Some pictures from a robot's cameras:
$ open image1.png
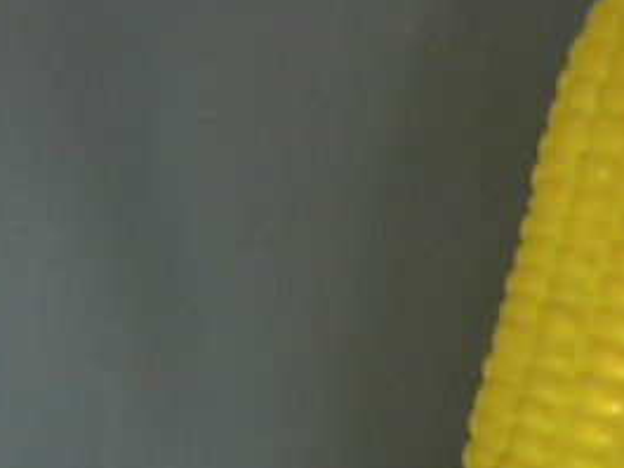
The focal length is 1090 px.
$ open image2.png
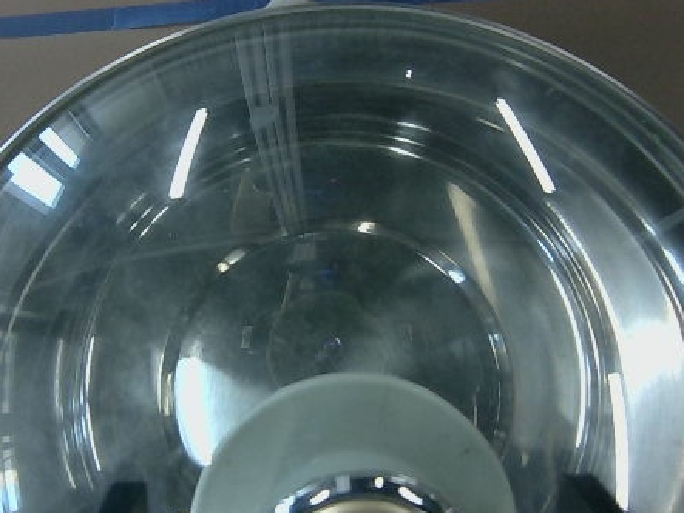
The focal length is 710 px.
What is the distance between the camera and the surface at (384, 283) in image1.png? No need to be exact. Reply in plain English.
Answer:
The distance between the camera and the surface at (384, 283) in image1.png comes out to 168 millimeters.
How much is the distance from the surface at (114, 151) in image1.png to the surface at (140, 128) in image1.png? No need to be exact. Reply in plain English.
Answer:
The Euclidean distance from the surface at (114, 151) in image1.png to the surface at (140, 128) in image1.png measures 5 millimeters.
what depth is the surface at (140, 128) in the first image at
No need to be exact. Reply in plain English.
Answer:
The z-distance from the camera to the surface at (140, 128) in the first image is 172 millimeters.
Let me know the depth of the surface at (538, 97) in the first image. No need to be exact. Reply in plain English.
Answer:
The surface at (538, 97) in the first image appears at a camera distance of 165 millimeters.
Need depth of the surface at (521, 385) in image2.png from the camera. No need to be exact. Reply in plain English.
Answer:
From the look of it, the surface at (521, 385) in image2.png is 259 millimeters from the camera.
